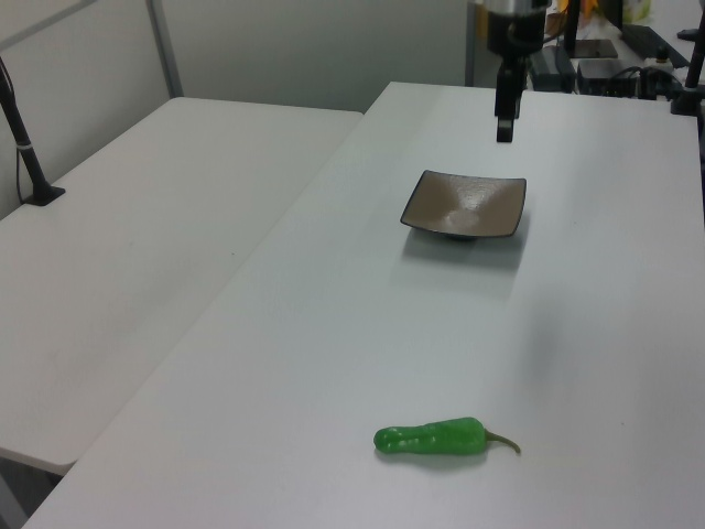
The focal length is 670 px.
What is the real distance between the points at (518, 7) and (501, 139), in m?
0.17
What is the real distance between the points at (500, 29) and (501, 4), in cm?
3.3
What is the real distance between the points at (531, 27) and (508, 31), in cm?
2.9
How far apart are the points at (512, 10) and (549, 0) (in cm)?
5.1
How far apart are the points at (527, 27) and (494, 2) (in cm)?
5.3
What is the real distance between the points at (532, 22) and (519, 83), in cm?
8.0
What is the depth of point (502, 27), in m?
0.87
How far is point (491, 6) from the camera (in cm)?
86.6
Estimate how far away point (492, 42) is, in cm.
89.5
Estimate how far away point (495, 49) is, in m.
0.90
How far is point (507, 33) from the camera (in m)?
0.87
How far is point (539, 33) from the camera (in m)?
0.88
